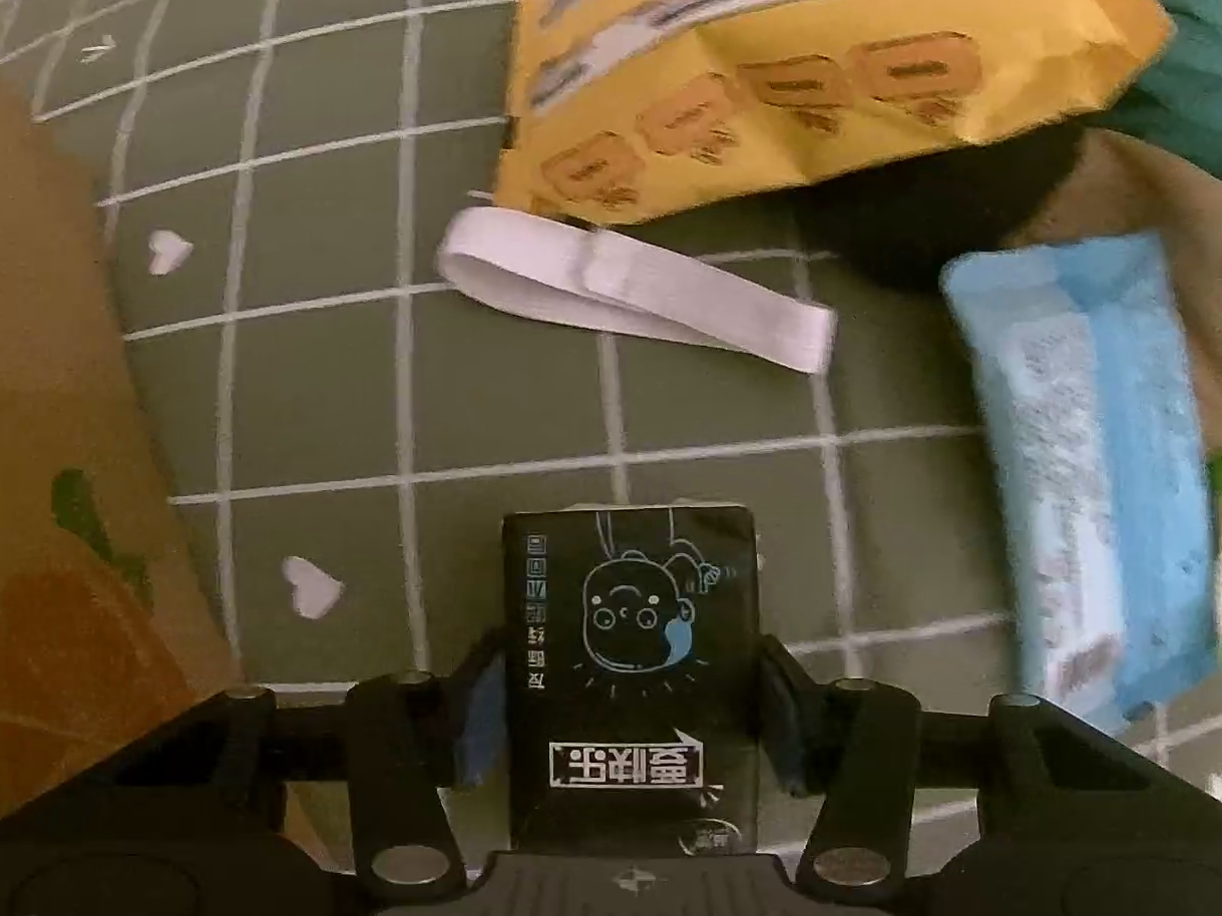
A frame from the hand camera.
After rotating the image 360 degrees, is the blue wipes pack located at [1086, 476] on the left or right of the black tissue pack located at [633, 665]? right
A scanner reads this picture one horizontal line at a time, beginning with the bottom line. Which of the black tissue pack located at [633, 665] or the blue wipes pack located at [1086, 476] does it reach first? the black tissue pack
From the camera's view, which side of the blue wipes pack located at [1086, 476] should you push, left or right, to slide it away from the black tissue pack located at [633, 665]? left
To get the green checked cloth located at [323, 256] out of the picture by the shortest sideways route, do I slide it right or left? left
